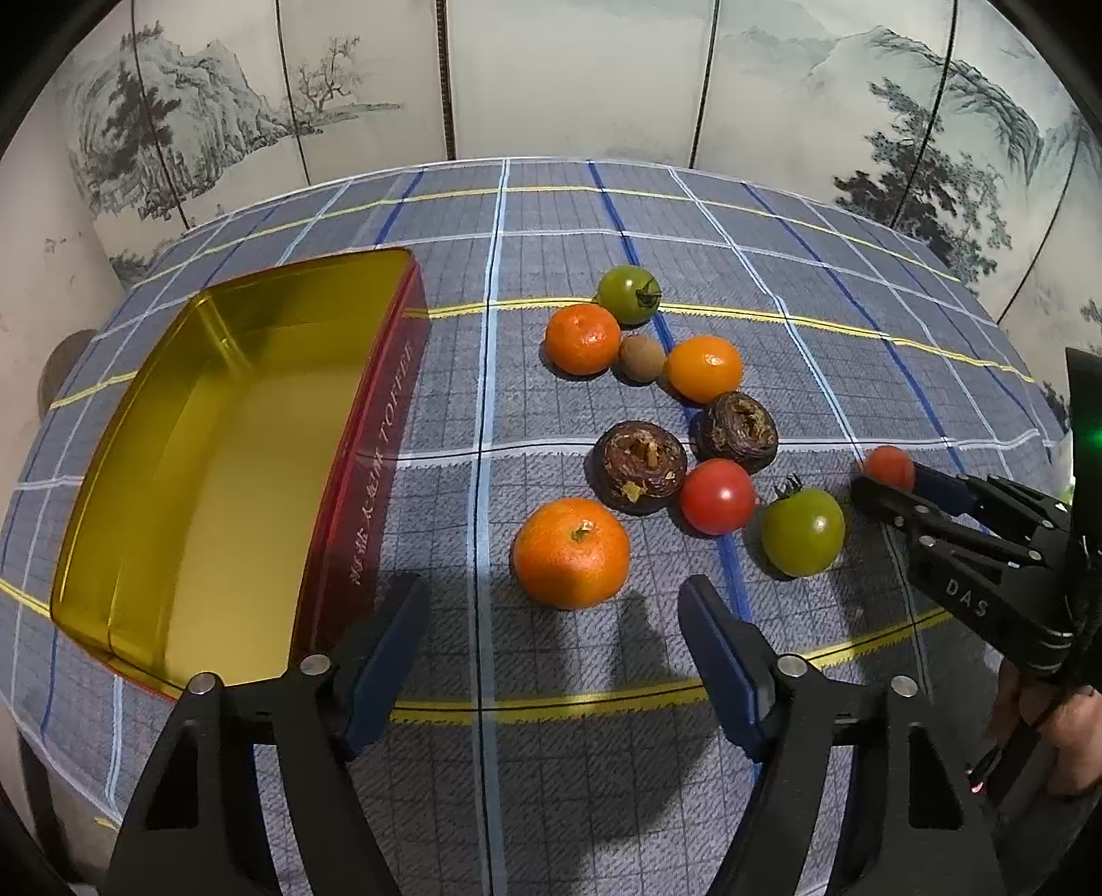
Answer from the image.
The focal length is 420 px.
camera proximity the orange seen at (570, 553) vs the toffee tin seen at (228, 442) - The orange
